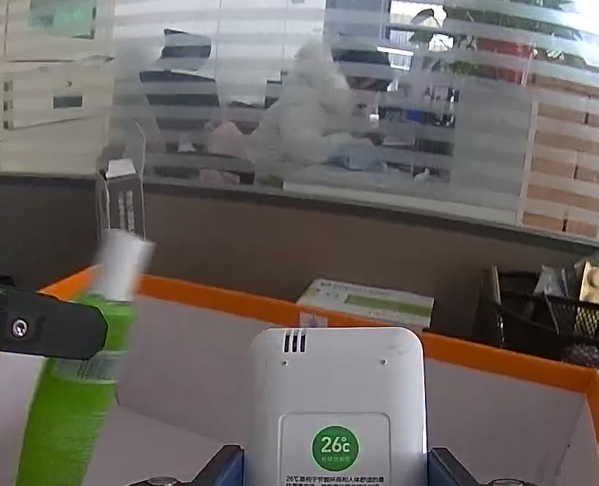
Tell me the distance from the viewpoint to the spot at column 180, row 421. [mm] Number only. 329
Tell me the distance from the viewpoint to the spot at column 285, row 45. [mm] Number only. 392
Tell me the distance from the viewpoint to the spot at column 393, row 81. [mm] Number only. 377
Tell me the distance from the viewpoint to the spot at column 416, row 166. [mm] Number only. 387
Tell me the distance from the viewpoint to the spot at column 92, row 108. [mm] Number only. 452
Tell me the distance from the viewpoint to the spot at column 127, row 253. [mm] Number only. 192
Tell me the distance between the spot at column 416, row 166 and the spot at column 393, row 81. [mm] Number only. 65
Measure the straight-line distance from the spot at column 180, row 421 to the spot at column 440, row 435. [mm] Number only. 164
